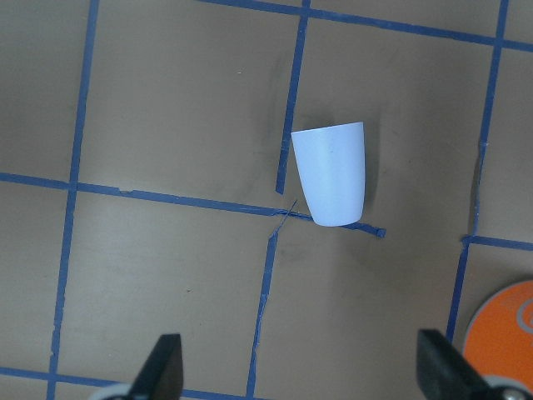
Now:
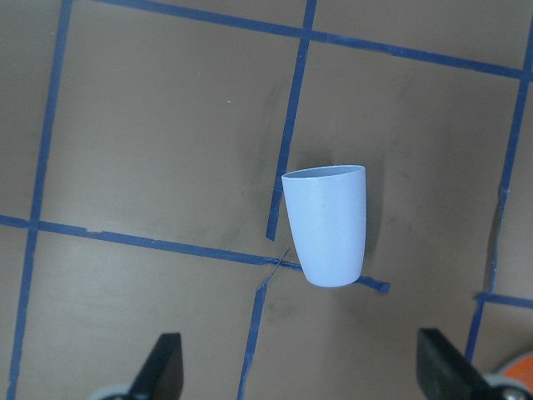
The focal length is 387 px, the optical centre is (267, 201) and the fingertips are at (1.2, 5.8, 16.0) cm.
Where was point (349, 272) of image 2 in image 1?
[352, 213]
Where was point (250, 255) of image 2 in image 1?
[262, 207]
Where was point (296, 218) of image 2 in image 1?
[305, 167]
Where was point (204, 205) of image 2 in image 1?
[220, 164]
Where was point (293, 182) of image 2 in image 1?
[301, 134]
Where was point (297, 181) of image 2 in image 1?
[305, 133]
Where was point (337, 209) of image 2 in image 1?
[339, 156]
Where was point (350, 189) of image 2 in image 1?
[352, 137]
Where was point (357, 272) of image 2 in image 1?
[359, 215]
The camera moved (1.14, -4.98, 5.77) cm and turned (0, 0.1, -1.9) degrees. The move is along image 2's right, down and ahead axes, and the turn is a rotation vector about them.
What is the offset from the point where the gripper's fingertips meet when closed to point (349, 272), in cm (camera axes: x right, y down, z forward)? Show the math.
Same point in image 1: (352, 213)
Lens distortion: small
With the camera's turn undone = (352, 213) rotated by (0, -0.1, 1.9) degrees = (351, 216)
Disparity in y = 216 − 272 = -56 px
Pixels from centre = 216 − 201 = 15 px
Depth = (focal length × move down − pixels from centre × move ahead) ÷ disparity = (387 × (-4.98) − 15 × 5.77) ÷ (-56) = (-1927.26 − 86.55) ÷ (-56) = -2013.81 ÷ (-56) = 36.0 cm
Right of the camera = (x − centre x) × depth ÷ focal length = (349 − 267) × 36.0 ÷ 387 = 7.6 cm
Down from the camera = (y − centre y) × depth ÷ focal length = (272 − 201) × 36.0 ÷ 387 = 6.6 cm
Offset = (right, down, depth) − fingertips = (7.6, 6.6, 36.0) − (1.2, 5.8, 16.0) = (6.4, 0.8, 20.0) cm
Between the fingers? no
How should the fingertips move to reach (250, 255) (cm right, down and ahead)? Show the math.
Same point in image 1: (262, 207)
Lens distortion: small
With the camera's turn undone = (262, 207) rotated by (0, -0.1, 1.9) degrees = (261, 207)
Disparity in y = 207 − 255 = -48 px
Pixels from centre = 207 − 201 = 6 px
Depth = (focal length × move down − pixels from centre × move ahead) ÷ disparity = (387 × (-4.98) − 6 × 5.77) ÷ (-48) = (-1927.26 − 34.62) ÷ (-48) = -1961.88 ÷ (-48) = 40.9 cm
Right of the camera = (x − centre x) × depth ÷ focal length = (250 − 267) × 40.9 ÷ 387 = -1.8 cm
Down from the camera = (y − centre y) × depth ÷ focal length = (255 − 201) × 40.9 ÷ 387 = 5.7 cm
Offset = (right, down, depth) − fingertips = (-1.8, 5.7, 40.9) − (1.2, 5.8, 16.0) = (-3.0, -0.1, 24.9) cm
Between the fingers? no
